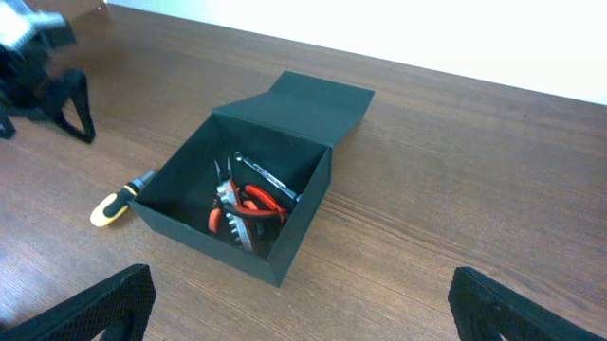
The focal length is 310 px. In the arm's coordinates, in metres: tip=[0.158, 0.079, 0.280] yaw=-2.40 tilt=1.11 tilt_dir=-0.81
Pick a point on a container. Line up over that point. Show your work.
Container: pixel (228, 248)
Spot straight below the gripper: below the picture
Offset right in the picture ≈ -0.093 m
Offset up in the picture ≈ 0.116 m
Picture right, in the arm's axes = (cos(yaw), sin(yaw)) = (cos(-2.40), sin(-2.40)) = (-0.737, -0.675)
Picture up, in the arm's axes = (-sin(yaw), cos(yaw)) = (0.675, -0.737)
Move = offset right × picture right + offset up × picture up = -0.093 × (-0.737, -0.675) + 0.116 × (0.675, -0.737) = (0.147, -0.023) m
New position = tip + move = (0.158, 0.079) + (0.147, -0.023) = (0.305, 0.056) m
Length of the move = √(0.147² + (-0.023)²) = 0.149 m
Already lined up (within 0.02 m)? 0.149 ≥ 0.02, so no
